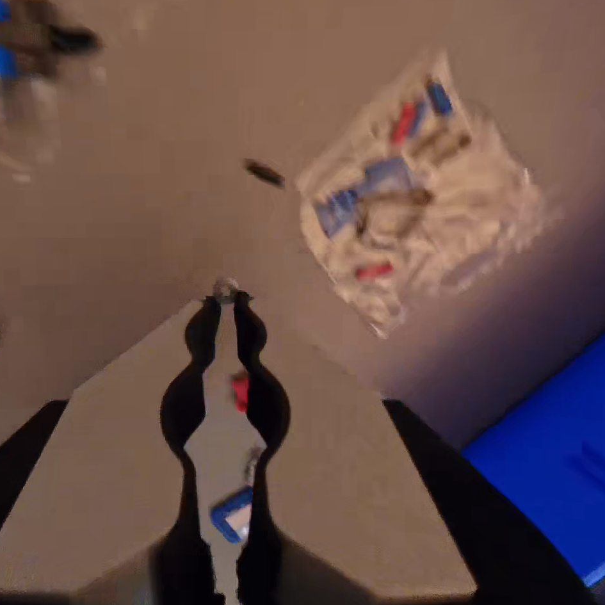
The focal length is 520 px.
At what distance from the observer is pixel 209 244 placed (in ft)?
0.748

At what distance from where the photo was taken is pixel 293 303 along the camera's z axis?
0.786 feet

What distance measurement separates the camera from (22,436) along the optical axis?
0.078 meters

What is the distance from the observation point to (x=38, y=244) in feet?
0.711

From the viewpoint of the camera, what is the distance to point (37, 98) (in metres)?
0.203

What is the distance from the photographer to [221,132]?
8.57 inches

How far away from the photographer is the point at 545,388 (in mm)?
260

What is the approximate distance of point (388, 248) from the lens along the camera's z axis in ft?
0.785

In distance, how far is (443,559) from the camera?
6.8 centimetres
